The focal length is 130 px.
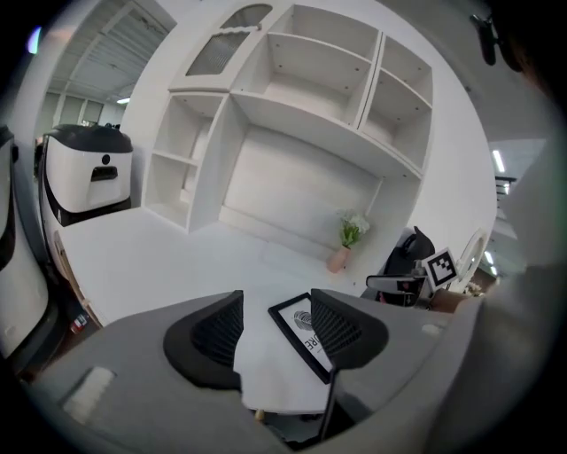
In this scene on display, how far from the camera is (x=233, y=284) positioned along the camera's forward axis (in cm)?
32.2

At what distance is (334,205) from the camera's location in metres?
0.606

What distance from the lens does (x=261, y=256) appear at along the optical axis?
496mm

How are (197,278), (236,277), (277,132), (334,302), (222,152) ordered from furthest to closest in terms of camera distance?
(277,132) → (222,152) → (236,277) → (197,278) → (334,302)

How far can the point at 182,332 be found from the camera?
0.036 meters

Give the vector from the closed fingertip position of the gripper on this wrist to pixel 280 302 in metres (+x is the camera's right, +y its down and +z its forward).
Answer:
(-0.009, 0.150, 0.211)

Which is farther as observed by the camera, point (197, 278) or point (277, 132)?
point (277, 132)

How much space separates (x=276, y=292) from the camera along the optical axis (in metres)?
0.353

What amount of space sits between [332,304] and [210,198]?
559 millimetres

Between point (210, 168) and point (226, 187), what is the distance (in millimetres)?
184

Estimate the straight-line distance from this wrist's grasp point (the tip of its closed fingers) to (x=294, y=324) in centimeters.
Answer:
23.2

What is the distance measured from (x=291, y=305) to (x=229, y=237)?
364 millimetres

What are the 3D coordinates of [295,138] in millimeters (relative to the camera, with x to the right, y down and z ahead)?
(66, -391, 542)

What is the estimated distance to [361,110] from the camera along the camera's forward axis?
0.287 meters

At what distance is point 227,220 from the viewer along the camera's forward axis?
64.6 centimetres

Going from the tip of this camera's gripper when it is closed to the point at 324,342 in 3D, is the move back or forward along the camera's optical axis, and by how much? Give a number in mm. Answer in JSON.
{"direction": "back", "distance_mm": 36}

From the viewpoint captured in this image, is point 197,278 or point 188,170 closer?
point 197,278

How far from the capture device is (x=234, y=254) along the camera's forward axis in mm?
441

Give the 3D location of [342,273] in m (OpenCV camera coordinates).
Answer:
(0.293, 0.231, 0.583)

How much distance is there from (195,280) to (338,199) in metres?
0.631

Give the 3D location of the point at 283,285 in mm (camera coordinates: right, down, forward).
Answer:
(7, 185, 392)

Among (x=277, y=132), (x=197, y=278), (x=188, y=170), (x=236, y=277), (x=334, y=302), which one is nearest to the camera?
(x=334, y=302)

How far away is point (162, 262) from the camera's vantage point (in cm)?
27.1

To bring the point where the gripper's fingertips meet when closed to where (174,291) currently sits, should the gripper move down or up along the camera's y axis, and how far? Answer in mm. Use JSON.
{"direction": "down", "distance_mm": 89}

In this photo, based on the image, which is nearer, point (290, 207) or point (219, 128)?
point (219, 128)

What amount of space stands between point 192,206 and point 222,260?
0.698 feet

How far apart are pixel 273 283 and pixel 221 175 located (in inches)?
18.17
